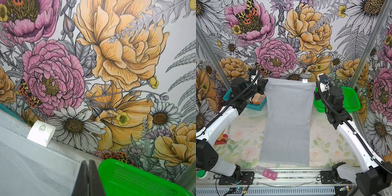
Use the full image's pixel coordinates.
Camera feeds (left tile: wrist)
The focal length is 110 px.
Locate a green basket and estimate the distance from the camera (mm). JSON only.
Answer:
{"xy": [138, 178], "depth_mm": 460}

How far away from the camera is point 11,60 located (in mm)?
517

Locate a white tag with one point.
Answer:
(41,133)

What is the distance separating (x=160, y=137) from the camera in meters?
0.493

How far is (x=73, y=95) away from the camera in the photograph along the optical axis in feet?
1.685

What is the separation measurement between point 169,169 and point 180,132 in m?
0.198

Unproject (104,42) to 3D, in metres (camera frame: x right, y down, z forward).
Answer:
(0.020, -0.188, 0.418)

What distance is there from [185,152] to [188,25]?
1.469 ft

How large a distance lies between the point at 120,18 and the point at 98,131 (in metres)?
0.442

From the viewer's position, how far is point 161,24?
37.1cm

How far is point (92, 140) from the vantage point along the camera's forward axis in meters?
0.576

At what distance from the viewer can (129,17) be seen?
380 millimetres

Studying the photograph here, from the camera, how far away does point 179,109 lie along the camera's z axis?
0.440 meters

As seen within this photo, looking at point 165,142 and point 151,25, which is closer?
point 151,25

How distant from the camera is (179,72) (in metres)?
0.402

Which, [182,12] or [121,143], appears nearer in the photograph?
[182,12]

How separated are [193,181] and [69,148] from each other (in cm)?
58.2

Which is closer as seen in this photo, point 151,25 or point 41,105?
point 151,25

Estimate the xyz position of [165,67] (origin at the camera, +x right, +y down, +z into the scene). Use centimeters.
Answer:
(22.7, -9.5, 40.6)
